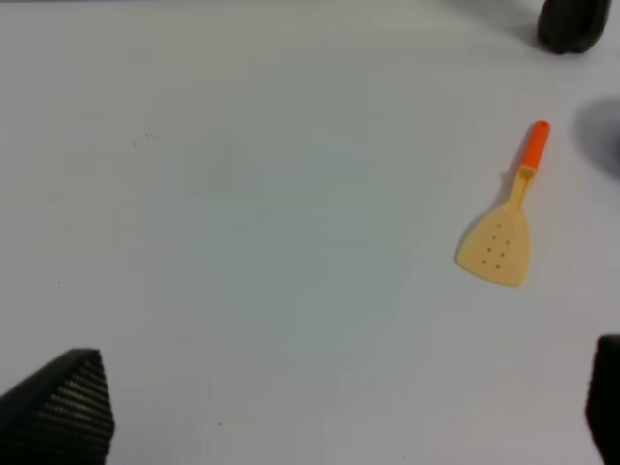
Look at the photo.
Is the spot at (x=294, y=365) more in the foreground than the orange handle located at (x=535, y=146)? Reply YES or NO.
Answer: YES
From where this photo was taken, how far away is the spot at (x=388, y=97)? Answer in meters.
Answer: 0.505
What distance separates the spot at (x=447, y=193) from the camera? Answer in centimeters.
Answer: 43.0
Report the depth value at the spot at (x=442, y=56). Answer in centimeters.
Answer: 54.0
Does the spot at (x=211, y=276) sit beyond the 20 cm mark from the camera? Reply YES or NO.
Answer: YES
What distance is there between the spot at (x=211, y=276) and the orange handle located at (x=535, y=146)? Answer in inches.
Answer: 10.1
